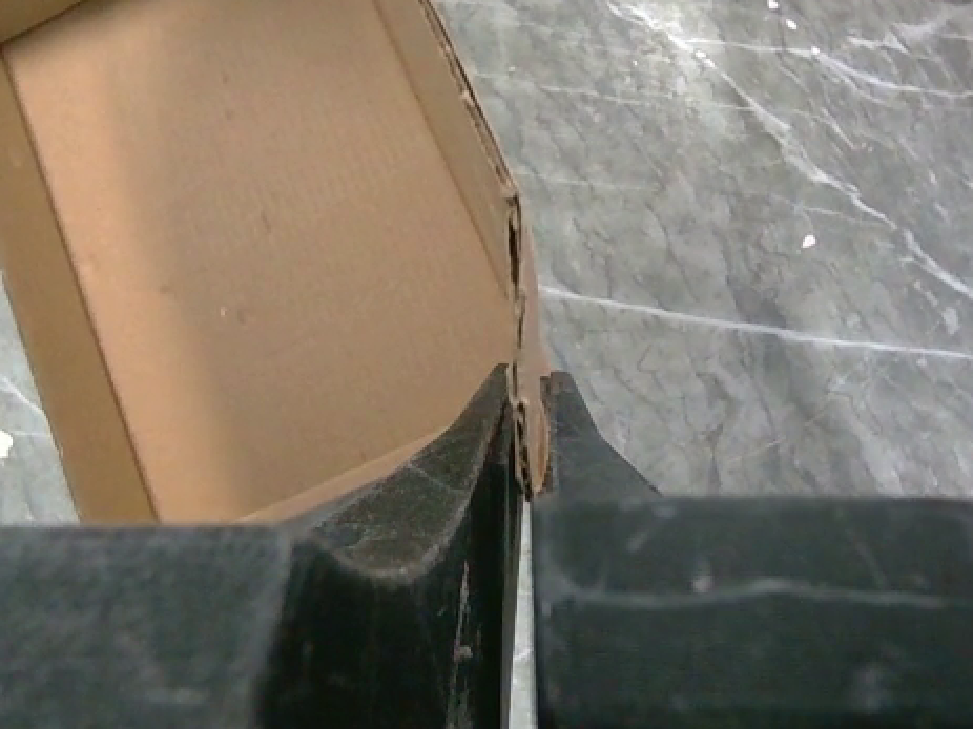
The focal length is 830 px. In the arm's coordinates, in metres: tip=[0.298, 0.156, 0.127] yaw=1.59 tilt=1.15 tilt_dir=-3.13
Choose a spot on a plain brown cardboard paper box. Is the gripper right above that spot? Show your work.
Plain brown cardboard paper box: at (249, 198)
Where the gripper would land: (547, 436)
Gap right in the image: about -0.099 m
Gap up in the image: about 0.075 m
Image right, in the arm's axes = (cos(yaw), sin(yaw)) = (cos(1.59), sin(1.59)) = (-0.019, 1.000)
Image up, in the arm's axes = (-sin(yaw), cos(yaw)) = (-1.000, -0.019)
Move = gap right * image right + gap up * image up = -0.099 * (-0.019, 1.000) + 0.075 * (-1.000, -0.019) = (-0.073, -0.100) m
Target = tip + move = (0.298, 0.156) + (-0.073, -0.100) = (0.225, 0.056) m
Distance to move = sqrt((-0.073)^2 + (-0.100)^2) = 0.124 m
Lined up (within 0.02 m)? 0.124 >= 0.02, so no
